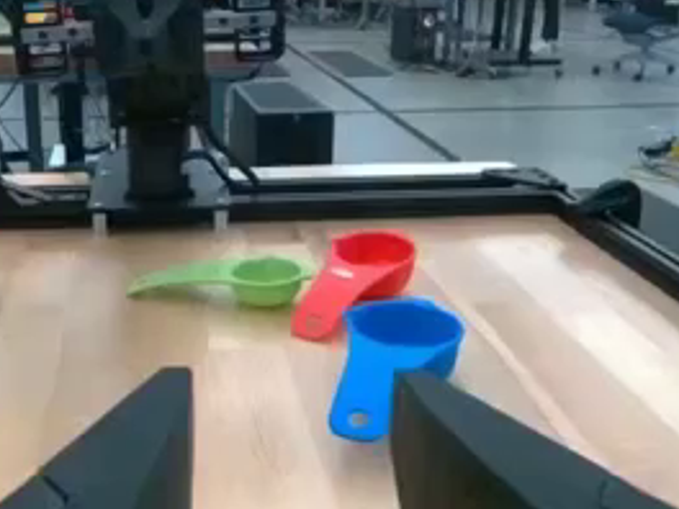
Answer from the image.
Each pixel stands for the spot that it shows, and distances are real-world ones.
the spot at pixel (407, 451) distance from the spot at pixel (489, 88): 534.9cm
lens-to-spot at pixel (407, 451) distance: 10.0cm
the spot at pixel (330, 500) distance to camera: 38.8cm
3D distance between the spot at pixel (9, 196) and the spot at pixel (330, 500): 46.3cm
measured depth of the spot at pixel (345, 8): 538.5cm
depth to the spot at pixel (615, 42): 553.1cm
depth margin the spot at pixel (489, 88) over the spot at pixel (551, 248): 454.4cm
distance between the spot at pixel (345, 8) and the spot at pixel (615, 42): 167.2cm
